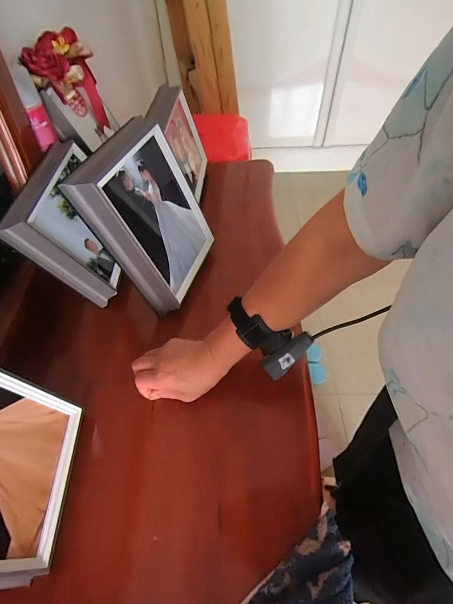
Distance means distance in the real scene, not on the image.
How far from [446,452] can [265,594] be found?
0.244 meters

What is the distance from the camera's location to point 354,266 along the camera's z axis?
313mm

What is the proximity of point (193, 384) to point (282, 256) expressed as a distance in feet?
0.609

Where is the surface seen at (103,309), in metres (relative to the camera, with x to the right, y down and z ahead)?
(-0.199, 0.013, 0.520)

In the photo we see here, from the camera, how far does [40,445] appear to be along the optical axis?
0.346 m

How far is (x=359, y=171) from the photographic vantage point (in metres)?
0.261

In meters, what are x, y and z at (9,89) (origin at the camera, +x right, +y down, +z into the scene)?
(-0.307, -0.301, 0.455)

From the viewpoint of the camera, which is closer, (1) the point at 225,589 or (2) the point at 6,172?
(1) the point at 225,589

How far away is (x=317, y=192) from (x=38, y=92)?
5.252ft

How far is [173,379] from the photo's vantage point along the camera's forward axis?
0.385 m

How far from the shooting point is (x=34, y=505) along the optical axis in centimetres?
32.1

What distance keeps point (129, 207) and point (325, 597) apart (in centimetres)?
46.6

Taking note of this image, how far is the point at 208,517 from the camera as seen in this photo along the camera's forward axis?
41.6 centimetres

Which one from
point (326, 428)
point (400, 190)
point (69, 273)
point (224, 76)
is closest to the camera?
point (400, 190)

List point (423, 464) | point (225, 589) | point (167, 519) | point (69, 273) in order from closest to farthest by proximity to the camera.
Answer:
1. point (423, 464)
2. point (225, 589)
3. point (167, 519)
4. point (69, 273)

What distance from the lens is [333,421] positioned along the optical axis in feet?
3.370

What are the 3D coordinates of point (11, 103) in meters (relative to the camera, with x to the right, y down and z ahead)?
(-0.311, -0.287, 0.466)

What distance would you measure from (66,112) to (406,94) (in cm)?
55.9

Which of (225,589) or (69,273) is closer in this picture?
(225,589)

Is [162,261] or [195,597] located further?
[162,261]

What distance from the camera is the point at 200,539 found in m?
0.399

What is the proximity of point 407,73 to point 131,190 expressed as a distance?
6.108 ft

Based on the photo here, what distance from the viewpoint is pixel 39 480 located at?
0.333m
